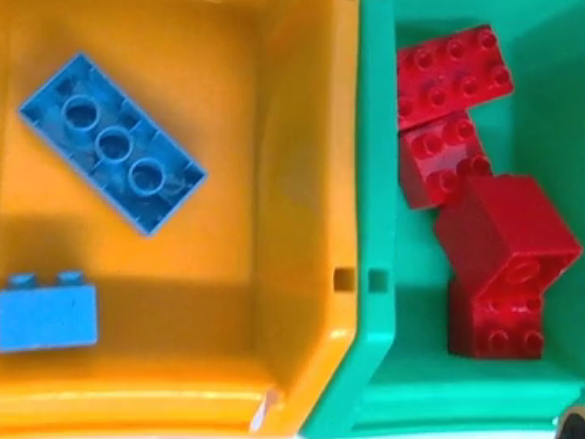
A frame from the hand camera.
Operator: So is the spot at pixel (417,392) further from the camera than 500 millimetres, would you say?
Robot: Nope
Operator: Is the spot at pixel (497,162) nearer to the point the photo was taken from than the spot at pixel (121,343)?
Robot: Nope
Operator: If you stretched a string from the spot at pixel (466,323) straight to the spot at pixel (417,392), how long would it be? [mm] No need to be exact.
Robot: 52 millimetres
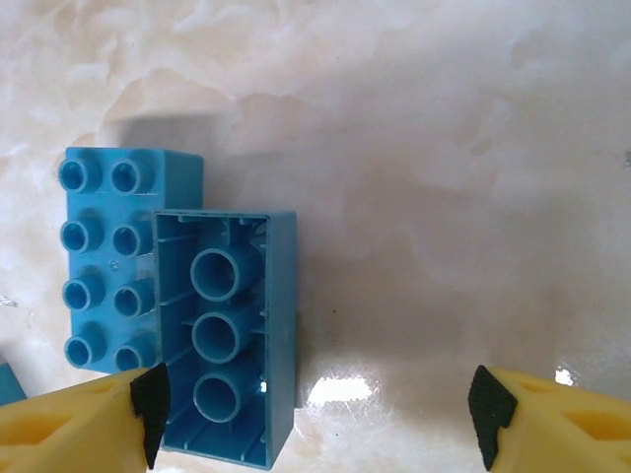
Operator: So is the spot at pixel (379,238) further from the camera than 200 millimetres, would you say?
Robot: Nope
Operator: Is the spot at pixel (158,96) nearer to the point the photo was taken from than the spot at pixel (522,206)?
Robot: Nope
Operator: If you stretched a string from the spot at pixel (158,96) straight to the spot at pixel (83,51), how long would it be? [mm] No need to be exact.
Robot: 31 millimetres
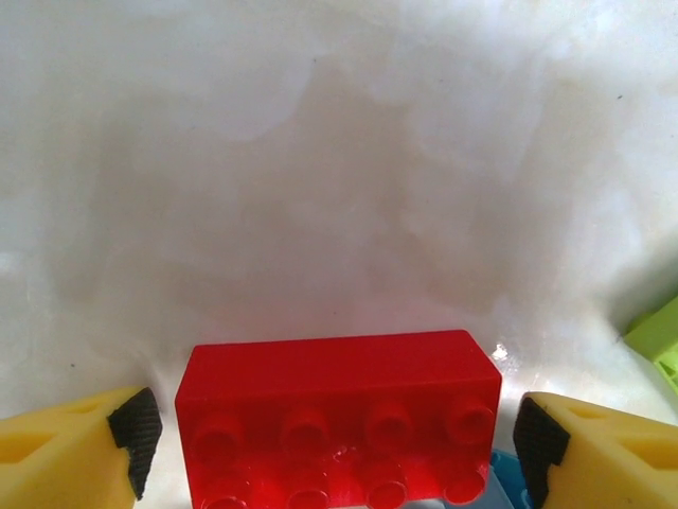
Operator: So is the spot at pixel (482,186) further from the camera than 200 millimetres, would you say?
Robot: Nope
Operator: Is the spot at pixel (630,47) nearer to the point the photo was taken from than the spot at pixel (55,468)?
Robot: Nope
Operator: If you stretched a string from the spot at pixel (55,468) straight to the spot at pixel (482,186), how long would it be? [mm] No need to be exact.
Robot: 91 millimetres
